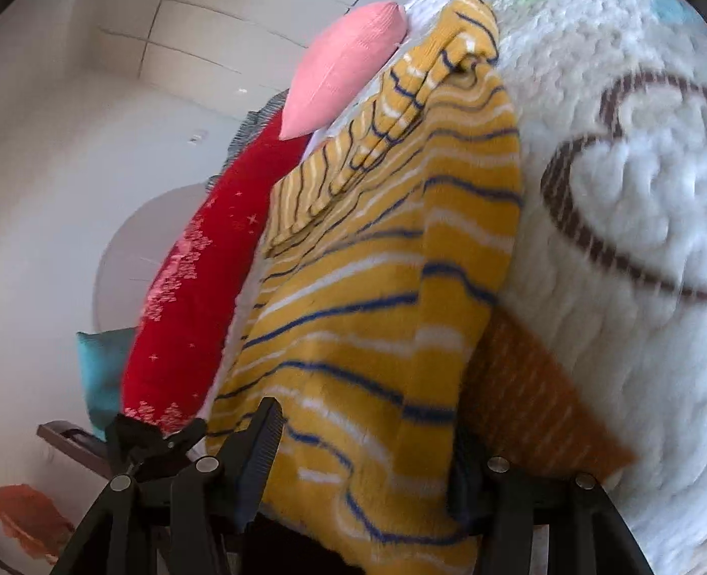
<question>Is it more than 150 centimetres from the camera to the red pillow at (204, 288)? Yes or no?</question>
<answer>No.</answer>
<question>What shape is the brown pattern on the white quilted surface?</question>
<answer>It is a curving, looping line.</answer>
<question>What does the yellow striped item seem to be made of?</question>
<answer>Knitted fabric</answer>
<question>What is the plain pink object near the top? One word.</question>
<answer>Pillow</answer>
